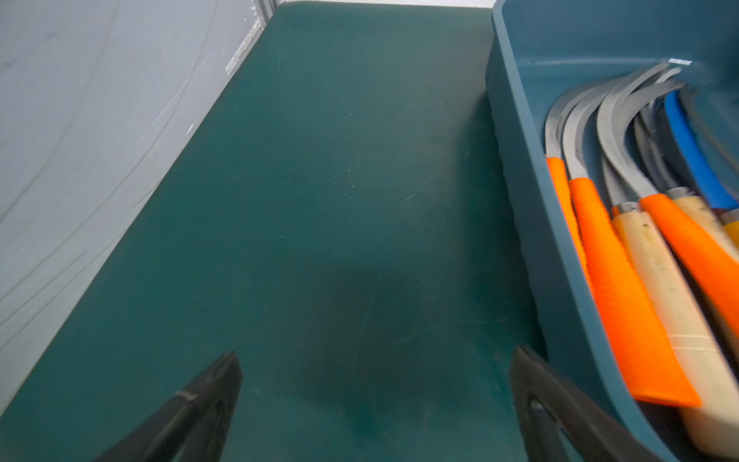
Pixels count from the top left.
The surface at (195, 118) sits 34.9 cm from the camera.
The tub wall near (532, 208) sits 15.2 cm from the camera.
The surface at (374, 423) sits 15.6 cm from the camera.
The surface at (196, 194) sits 24.8 cm from the camera.
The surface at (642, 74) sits 24.9 cm from the camera.
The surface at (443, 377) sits 16.4 cm from the camera.
